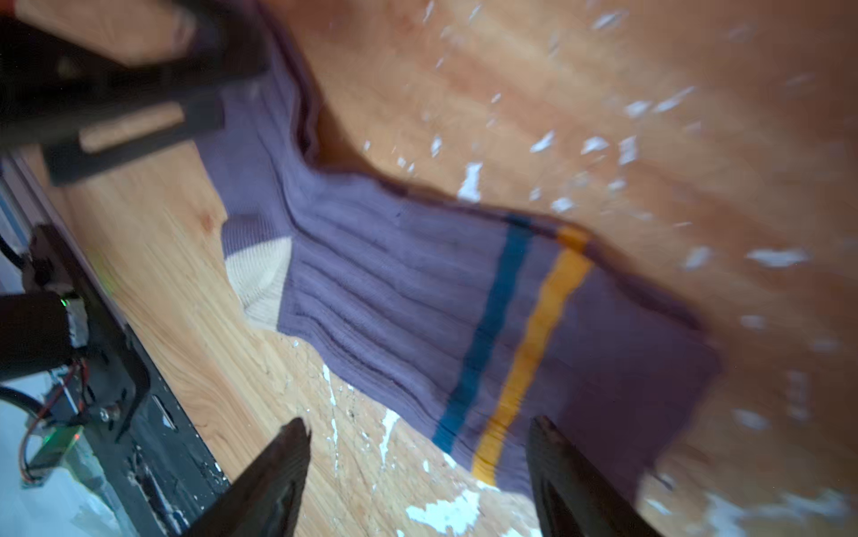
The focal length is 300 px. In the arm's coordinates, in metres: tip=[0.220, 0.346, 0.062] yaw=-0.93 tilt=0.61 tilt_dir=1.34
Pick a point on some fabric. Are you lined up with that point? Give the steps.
Fabric: pixel (469, 312)
Where the gripper would land if it went straight down: (448, 388)
Offset right in the image ≈ 0.009 m
Offset up in the image ≈ 0.030 m
Image right, in the arm's axes = (cos(yaw), sin(yaw)) = (cos(-0.93), sin(-0.93)) = (0.598, -0.802)
Image up, in the arm's axes = (-sin(yaw), cos(yaw)) = (0.802, 0.598)
Move = offset right × image right + offset up × image up = 0.009 × (0.598, -0.802) + 0.030 × (0.802, 0.598) = (0.029, 0.011) m
Target = tip + move = (0.220, 0.346) + (0.029, 0.011) = (0.249, 0.357) m
Distance to move = √(0.029² + 0.011²) = 0.031 m
Lined up (within 0.02 m)? 0.031 ≥ 0.02, so no
